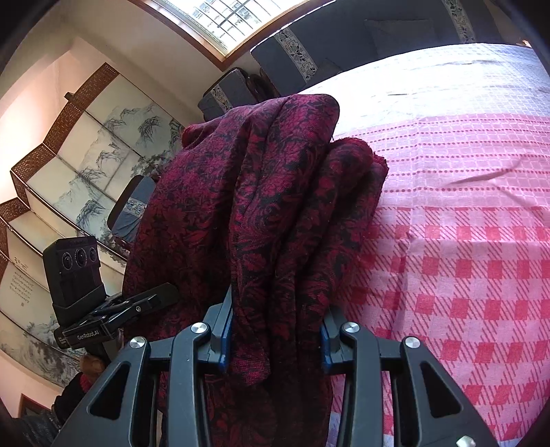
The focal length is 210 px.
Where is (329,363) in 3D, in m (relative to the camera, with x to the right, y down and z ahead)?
(0.022, 0.051, 0.070)

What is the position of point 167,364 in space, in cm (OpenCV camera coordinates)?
(-4.4, 5.4, 6.8)

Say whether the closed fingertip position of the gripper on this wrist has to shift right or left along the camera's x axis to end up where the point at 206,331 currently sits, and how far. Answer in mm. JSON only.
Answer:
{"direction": "left", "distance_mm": 31}

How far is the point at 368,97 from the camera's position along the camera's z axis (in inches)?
10.37

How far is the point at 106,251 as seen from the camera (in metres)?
1.45

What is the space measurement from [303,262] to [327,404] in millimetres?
88

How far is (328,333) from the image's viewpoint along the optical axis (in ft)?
0.28

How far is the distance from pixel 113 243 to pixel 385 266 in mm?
1893

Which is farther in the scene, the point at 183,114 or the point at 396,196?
the point at 183,114

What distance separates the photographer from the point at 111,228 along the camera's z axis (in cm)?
126.2

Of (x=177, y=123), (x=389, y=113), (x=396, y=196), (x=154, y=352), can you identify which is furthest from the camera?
(x=177, y=123)

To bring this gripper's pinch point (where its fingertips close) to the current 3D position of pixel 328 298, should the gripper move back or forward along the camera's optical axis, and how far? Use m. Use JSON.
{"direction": "back", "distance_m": 0.033}

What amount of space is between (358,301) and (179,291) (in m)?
0.14

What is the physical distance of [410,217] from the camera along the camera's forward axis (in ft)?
0.46

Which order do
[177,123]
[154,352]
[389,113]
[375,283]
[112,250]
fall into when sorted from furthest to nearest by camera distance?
[177,123] → [112,250] → [389,113] → [375,283] → [154,352]

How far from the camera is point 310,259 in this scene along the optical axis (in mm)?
104

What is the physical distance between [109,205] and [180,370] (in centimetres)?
210.3

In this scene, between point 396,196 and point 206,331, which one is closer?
point 206,331

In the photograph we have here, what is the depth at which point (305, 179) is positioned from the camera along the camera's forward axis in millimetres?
103

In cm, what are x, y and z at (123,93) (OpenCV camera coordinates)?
(-144.5, -135.4, 130.2)

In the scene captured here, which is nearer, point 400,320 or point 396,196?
point 400,320

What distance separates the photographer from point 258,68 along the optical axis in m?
1.22

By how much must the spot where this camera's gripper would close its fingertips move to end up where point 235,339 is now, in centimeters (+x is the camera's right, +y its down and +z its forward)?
(-2.0, 1.7, -3.2)

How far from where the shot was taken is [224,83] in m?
1.28

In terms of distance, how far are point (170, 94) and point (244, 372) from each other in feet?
7.72

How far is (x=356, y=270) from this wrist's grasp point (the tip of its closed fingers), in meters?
0.07

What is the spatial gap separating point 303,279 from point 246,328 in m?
0.04
